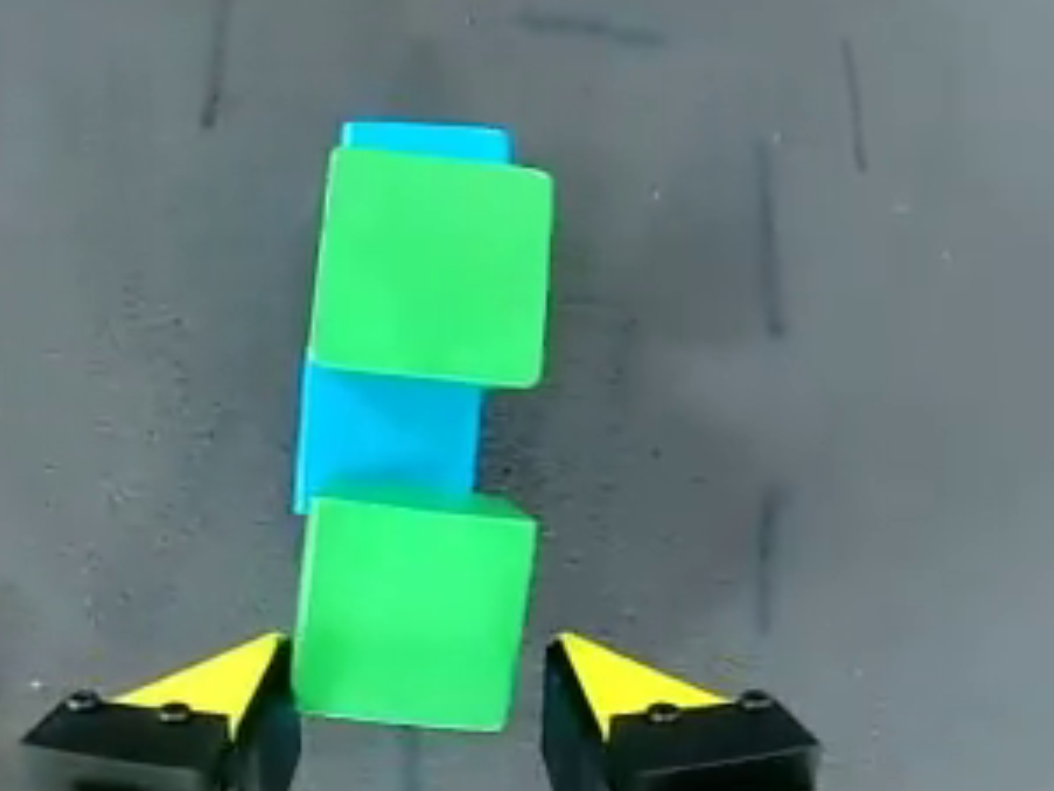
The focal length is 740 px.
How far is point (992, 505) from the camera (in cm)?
16.3
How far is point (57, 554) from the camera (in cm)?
14.0
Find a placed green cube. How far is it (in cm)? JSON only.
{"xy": [411, 579], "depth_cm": 9.2}
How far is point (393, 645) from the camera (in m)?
0.091
